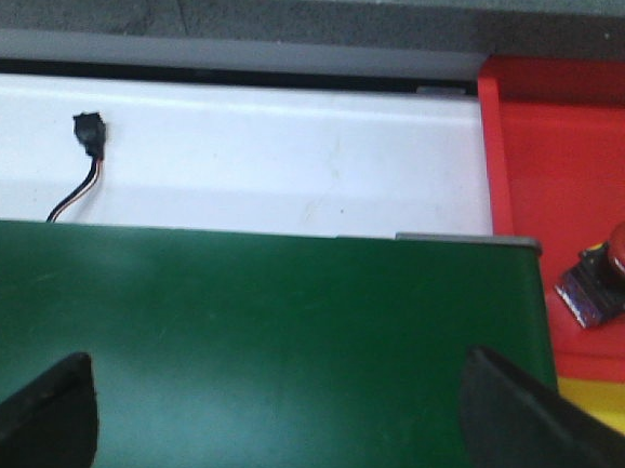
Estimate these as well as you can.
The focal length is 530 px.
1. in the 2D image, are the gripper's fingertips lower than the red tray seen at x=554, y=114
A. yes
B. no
A
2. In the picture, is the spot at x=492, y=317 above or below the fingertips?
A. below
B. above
B
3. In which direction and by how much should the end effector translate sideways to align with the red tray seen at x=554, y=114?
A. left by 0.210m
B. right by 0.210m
B
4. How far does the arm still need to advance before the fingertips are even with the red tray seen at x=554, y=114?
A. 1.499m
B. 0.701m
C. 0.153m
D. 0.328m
D
